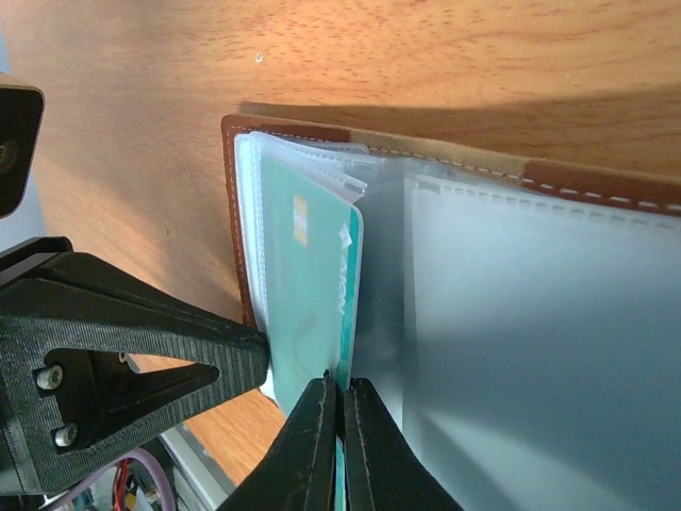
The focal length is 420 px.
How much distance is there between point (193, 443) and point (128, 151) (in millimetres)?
195

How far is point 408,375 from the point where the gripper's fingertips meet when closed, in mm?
17

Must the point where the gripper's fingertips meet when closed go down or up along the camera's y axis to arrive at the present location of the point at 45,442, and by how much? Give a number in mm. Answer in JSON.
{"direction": "down", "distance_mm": 23}

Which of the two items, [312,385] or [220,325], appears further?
[220,325]

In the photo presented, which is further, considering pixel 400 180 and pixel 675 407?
pixel 400 180

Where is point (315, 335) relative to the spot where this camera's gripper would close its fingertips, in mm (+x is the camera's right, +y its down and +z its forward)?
(-6, -14, 6)

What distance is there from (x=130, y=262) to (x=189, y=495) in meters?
0.160

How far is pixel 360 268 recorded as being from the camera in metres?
0.089

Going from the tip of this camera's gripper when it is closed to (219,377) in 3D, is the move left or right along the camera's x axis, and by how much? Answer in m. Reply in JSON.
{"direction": "left", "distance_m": 0.039}

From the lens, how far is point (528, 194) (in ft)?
0.227

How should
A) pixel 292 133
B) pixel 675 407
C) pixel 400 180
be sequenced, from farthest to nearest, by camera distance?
1. pixel 292 133
2. pixel 400 180
3. pixel 675 407

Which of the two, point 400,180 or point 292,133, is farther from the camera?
point 292,133

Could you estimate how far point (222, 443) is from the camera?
0.709ft

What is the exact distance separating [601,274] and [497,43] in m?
0.043

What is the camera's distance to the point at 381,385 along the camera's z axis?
0.099 meters

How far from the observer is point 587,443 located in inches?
2.75

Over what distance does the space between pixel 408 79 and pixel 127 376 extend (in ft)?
0.478

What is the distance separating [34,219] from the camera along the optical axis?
1.766 ft

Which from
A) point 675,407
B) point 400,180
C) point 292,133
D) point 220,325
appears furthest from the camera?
point 220,325

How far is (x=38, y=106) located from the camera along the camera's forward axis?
0.129m

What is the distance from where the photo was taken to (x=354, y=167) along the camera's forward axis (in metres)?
0.087

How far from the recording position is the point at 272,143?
106 millimetres

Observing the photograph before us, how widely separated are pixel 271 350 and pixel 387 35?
0.097m

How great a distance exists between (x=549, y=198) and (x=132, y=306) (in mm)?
121

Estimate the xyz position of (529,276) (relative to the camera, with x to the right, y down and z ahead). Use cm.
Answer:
(3.2, 0.4, 7.0)

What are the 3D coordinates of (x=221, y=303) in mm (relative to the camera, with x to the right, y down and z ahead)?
(-49, 22, 179)

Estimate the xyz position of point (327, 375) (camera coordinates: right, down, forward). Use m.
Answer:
(-0.002, 0.028, 0.097)
